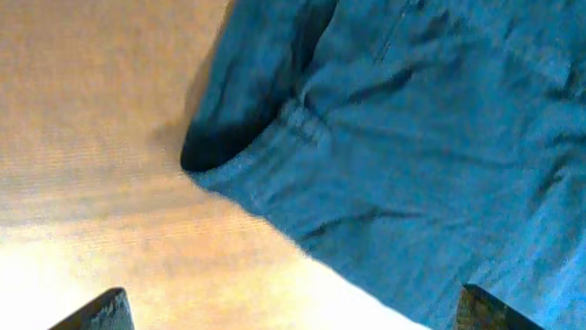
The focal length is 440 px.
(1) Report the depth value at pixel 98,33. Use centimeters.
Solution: About 25.5 cm
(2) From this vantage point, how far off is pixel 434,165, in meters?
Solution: About 0.318 m
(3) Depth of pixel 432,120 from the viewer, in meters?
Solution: About 0.309 m
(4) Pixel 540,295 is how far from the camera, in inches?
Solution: About 14.8 in
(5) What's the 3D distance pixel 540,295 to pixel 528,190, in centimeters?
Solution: About 10.1 cm
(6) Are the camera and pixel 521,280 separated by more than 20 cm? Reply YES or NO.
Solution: YES
